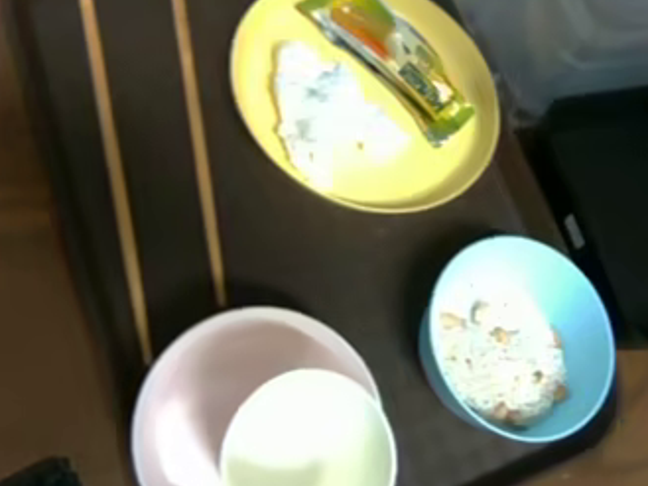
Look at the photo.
- Need to know the nearer one: the point at <505, 16> or the point at <119, 396>.
- The point at <119, 396>.
- Say which is nearer to the lens: the point at <213, 4> or the point at <379, 370>.
- The point at <379, 370>.
- ok so the point at <298, 260> and the point at <312, 422>, which one is further away from the camera in this shot
- The point at <298, 260>.
- Quick one: depth of the point at <396, 38>?
- 0.445 m.
- What's the as-the-crow-flies distance from the point at <396, 38> to the point at <505, 16>?
- 0.084 m.
- Taking depth into account, what's the distance between the point at <379, 370> and the point at <119, 396>?
- 0.144 m.
